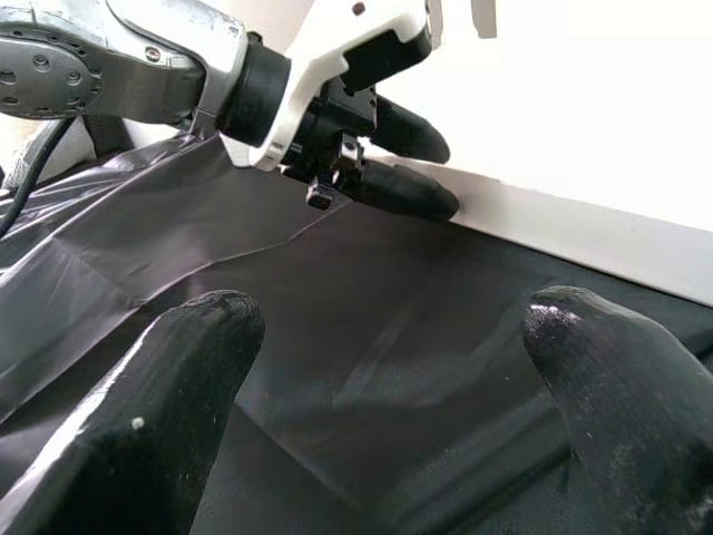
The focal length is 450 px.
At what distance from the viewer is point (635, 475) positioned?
63 millimetres

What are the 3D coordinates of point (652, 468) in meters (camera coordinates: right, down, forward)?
(0.040, 0.028, 0.060)

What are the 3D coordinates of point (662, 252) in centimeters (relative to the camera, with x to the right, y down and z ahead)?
(12.0, -0.4, 17.5)

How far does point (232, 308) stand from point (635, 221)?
163 mm

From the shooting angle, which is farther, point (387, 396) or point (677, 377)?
point (387, 396)

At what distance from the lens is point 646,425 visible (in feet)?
0.20

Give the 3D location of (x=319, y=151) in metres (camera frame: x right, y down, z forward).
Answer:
(-0.017, -0.052, 0.209)

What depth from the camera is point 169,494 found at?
63 millimetres

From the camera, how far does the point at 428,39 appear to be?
17.4 centimetres

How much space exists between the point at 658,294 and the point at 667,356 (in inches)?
5.37

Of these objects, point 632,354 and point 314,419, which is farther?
point 314,419

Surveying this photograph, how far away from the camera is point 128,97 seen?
19.0 cm

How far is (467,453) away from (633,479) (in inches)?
3.98

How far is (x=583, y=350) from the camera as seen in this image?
0.252ft

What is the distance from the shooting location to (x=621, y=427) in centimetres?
6.6

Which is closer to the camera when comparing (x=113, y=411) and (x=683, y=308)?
(x=113, y=411)

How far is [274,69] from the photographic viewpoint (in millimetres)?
196

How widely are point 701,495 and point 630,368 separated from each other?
17 mm

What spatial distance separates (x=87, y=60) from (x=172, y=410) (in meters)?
0.17

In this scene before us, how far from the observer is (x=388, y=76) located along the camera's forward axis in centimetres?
18.4

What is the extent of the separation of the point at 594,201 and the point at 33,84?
22.7cm
